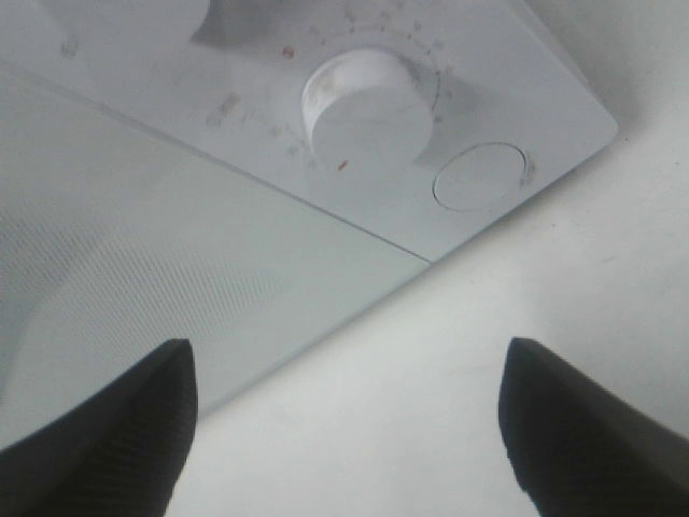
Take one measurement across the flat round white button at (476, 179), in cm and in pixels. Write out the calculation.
Real size ~ 3.5 cm
Edge pixels: (438, 203), (521, 153)
Size in the image = sqrt((521 - 438)**2 + (203 - 153)**2) = 97 px
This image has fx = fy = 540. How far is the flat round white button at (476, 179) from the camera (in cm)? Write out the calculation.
Distance from the camera = focal length * real size / size in the image = 540 * 3.5 / 97 = 19.5 cm
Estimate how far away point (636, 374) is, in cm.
17.9
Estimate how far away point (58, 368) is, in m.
0.258
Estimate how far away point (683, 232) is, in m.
0.184
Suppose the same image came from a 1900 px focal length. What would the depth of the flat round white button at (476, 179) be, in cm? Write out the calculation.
Distance from the camera = focal length * real size / size in the image = 1900 * 3.5 / 97 = 68.6 cm
